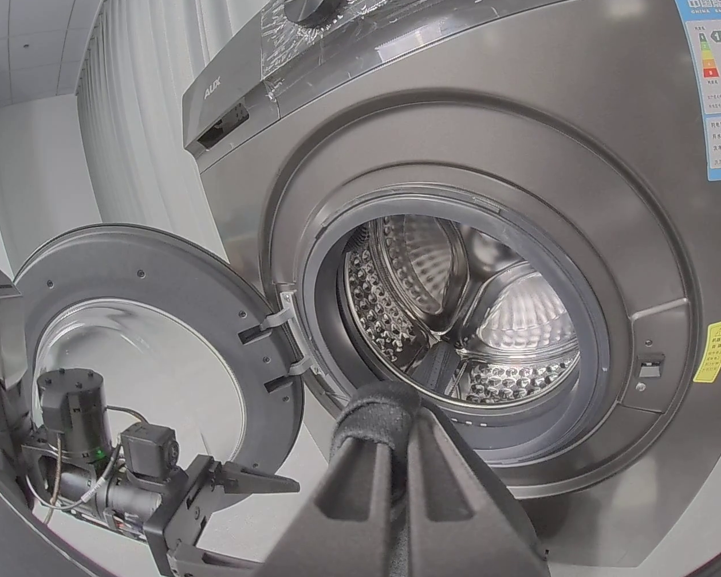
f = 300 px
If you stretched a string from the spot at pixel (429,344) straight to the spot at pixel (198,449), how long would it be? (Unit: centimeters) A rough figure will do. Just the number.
49
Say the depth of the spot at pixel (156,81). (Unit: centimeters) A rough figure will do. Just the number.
125
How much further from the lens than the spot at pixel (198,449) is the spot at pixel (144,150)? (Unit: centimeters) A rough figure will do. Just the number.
123
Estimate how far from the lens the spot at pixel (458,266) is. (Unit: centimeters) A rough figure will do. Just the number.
54
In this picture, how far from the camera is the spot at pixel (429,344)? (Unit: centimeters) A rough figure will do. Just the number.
66
